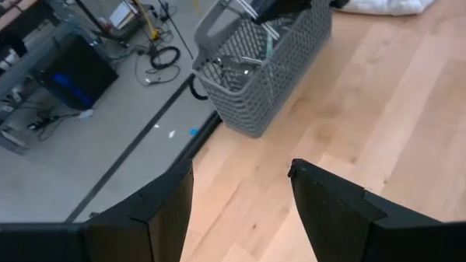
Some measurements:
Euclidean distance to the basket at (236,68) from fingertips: 35 centimetres
